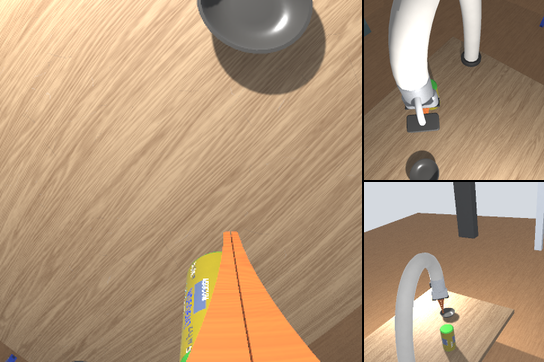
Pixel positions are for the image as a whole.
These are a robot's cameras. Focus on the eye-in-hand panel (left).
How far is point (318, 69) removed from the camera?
0.738 feet

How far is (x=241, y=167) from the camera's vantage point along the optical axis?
25.6 centimetres

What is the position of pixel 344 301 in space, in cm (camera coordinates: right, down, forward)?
(18.9, 14.3, 29.4)

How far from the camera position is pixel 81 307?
0.320m

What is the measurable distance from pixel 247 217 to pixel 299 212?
0.164 ft

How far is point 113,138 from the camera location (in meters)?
0.257

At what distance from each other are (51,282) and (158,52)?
0.888ft

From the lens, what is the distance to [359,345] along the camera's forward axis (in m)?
1.077

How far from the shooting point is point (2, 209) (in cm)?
28.9

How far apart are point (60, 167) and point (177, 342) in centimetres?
24.0

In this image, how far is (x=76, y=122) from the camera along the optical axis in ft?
0.837

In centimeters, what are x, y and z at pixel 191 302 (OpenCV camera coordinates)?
(0.7, 9.7, 22.6)

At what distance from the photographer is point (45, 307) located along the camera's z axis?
326 mm
